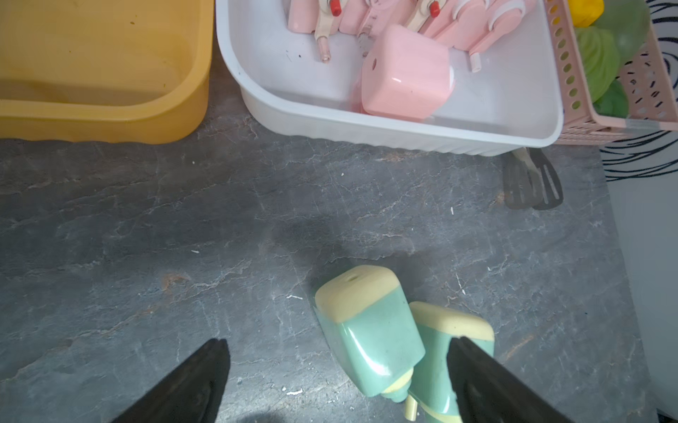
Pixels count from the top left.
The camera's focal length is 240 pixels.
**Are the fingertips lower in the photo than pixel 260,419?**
no

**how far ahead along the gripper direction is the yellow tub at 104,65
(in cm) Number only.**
16.0

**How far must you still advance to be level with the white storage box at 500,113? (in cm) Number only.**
28.4

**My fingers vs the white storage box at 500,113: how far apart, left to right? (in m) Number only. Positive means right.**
0.224

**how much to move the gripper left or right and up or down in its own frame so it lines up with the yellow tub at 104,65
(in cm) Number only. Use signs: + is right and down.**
-18.8, -10.2

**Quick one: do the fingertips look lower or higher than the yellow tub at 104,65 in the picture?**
lower

